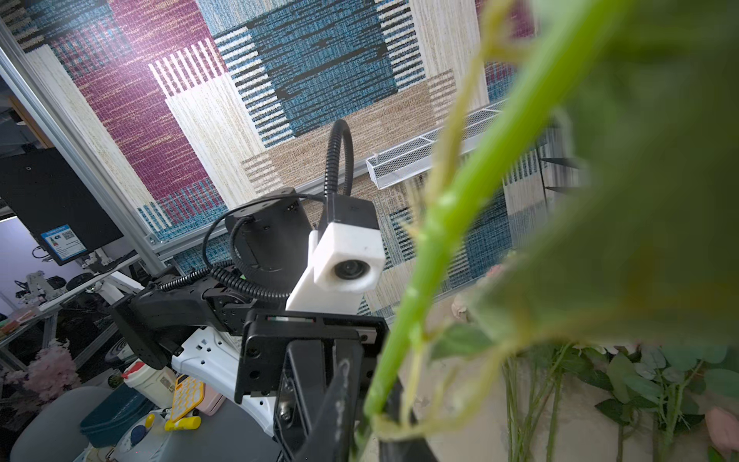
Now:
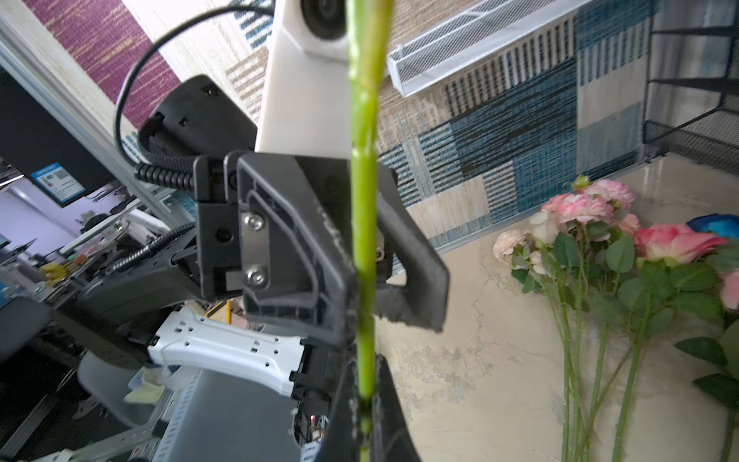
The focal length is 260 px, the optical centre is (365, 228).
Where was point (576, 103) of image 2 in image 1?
[504, 197]
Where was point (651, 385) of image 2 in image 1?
[568, 412]
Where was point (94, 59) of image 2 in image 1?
[135, 147]
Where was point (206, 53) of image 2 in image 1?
[228, 148]
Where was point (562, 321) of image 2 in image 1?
[505, 365]
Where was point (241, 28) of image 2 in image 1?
[259, 134]
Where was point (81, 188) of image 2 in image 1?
[82, 248]
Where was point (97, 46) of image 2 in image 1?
[141, 139]
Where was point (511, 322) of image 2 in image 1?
[468, 369]
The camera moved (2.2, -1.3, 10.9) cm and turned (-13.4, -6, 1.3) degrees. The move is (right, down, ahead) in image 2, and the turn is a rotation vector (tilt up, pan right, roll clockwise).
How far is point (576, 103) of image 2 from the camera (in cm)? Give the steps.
In image 1: (504, 197)
Lens distortion: small, but non-square pixels can throw off triangulation
Estimated depth ≈ 53.7 cm
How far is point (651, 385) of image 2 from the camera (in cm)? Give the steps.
In image 1: (568, 412)
Lens distortion: small, but non-square pixels can throw off triangulation
Estimated depth ≈ 31.3 cm
